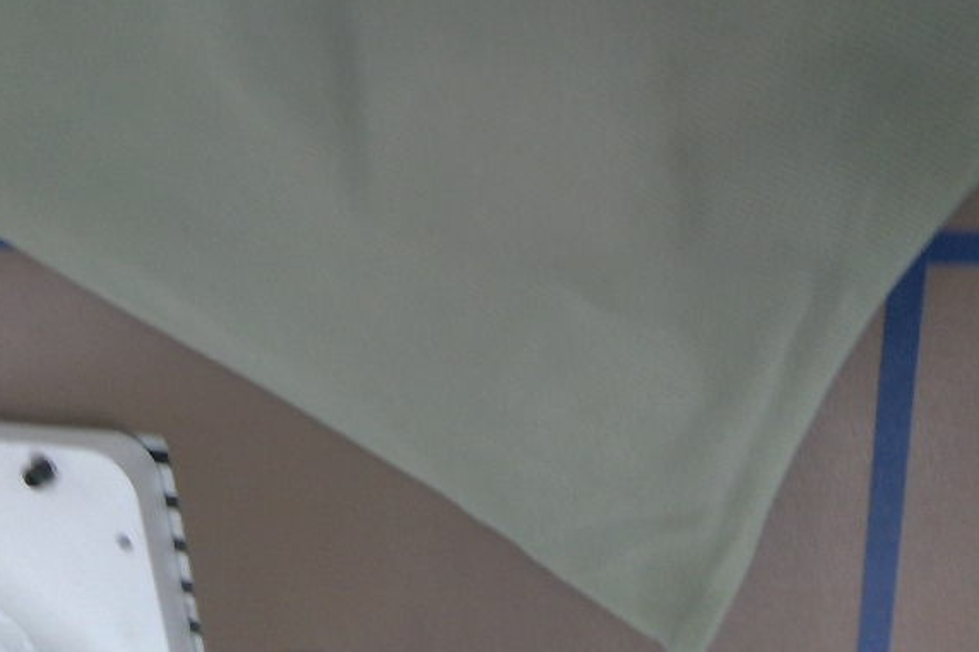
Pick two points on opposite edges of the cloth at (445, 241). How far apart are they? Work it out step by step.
Actual size: about 31.5 cm
Endpoints: (11, 241), (925, 241)
Size in the image = 925 - 11 = 914 px
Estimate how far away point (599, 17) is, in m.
0.23
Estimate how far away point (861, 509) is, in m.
0.25
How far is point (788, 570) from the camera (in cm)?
26.5
